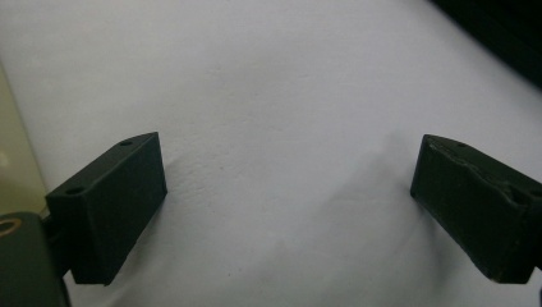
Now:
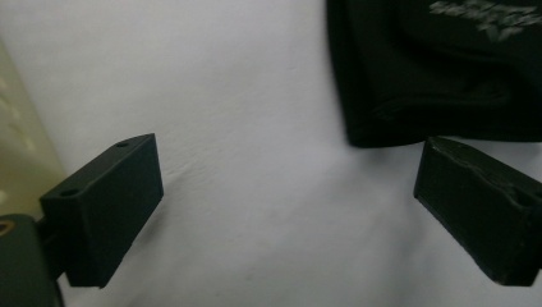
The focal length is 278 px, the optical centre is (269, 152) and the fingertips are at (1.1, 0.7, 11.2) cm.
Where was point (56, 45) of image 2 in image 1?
[51, 47]
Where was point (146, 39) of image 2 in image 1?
[147, 41]
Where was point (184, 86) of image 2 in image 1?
[185, 90]
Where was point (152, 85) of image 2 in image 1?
[150, 89]
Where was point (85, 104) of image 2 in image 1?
[75, 110]
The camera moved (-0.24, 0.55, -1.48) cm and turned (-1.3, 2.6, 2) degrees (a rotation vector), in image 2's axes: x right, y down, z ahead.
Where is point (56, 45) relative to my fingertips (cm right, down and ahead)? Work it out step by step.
In image 1: (51, 47)
Lens distortion: small
With the camera's turn undone = (51, 47) rotated by (1.3, -2.6, -2) degrees = (24, 44)
Parallax in x = 24 - 56 = -32 px
Pixels from centre = 24 - 269 = -245 px
Depth = (focal length × move right - pixels from centre × move ahead) / parallax = (278 × (-0.24) - (-245) × (-1.48)) / (-32) = (-66.72 - 362.6) / (-32) = -429.32 / (-32) = 13.4 cm
Right of the camera ≈ -10.4 cm
Down from the camera ≈ -5.3 cm
Offset = (right, down, depth) - fingertips = (-10.4, -5.3, 13.4) - (1.1, 0.7, 11.2) = (-11.5, -6.0, 2.2) cm
Is that point where the fingertips would close? no
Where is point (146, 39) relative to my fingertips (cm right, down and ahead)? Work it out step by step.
In image 1: (147, 41)
Lens distortion: small
With the camera's turn undone = (147, 41) rotated by (1.3, -2.6, -2) degrees = (126, 36)
Parallax in x = 126 - 146 = -20 px
Pixels from centre = 126 - 269 = -143 px
Depth = (focal length × move right - pixels from centre × move ahead) / parallax = (278 × (-0.24) - (-143) × (-1.48)) / (-20) = (-66.72 - 211.64) / (-20) = -278.36 / (-20) = 13.9 cm
Right of the camera ≈ -6.2 cm
Down from the camera ≈ -5.8 cm
Offset = (right, down, depth) - fingertips = (-6.2, -5.8, 13.9) - (1.1, 0.7, 11.2) = (-7.3, -6.5, 2.7) cm
Is that point where the fingertips would close? no
